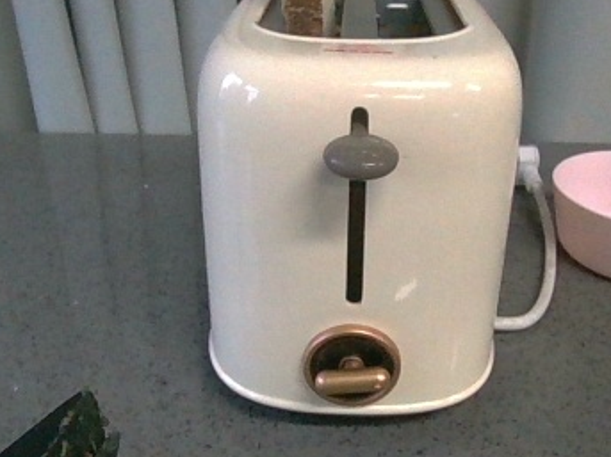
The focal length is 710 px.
[request] distance camera the cream toaster at pixel (x=358, y=148)
[reply] 218 millimetres
